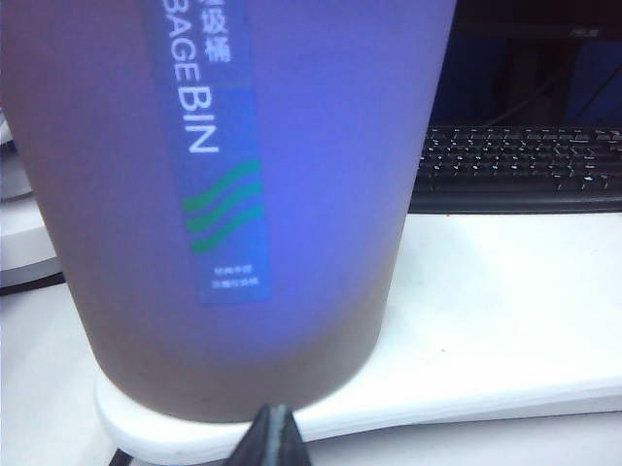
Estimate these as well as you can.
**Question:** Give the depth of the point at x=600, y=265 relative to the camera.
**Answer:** The camera is 30.5cm from the point at x=600, y=265.

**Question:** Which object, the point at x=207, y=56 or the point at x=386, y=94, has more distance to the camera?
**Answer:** That would be the point at x=386, y=94.

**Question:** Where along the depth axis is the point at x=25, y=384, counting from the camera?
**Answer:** The point at x=25, y=384 sits about 27.6cm away.

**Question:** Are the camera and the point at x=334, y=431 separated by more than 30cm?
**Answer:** Nope

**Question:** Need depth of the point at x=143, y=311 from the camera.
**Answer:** 16.6cm, roughly.

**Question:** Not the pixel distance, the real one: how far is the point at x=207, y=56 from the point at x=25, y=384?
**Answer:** 26.6cm or so.

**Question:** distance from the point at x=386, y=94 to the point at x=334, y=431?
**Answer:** Around 15.1cm.

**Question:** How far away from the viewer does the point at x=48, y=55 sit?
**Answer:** Maybe 11.8cm.

